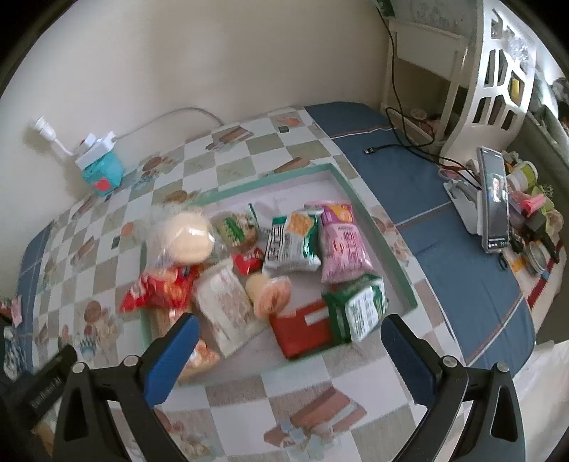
The distance from the camera to the stand at (465, 206) is 0.28 metres.
The straight-line distance between the stand at (465, 206) and the red crinkly bag at (160, 290) is 0.45 metres.
In this image, the depth of the red box at (306, 332) is roughly 0.19 metres.
Out of the green carton at (359, 309) and the green cracker pack at (293, 238), the one further from the camera is the green cracker pack.
For the red crinkly bag at (160, 290) versus the surface at (189, 284), the deeper object is the surface at (189, 284).
Relative to the camera, the pink pack at (341, 245) sits at a depth of 0.22 metres.
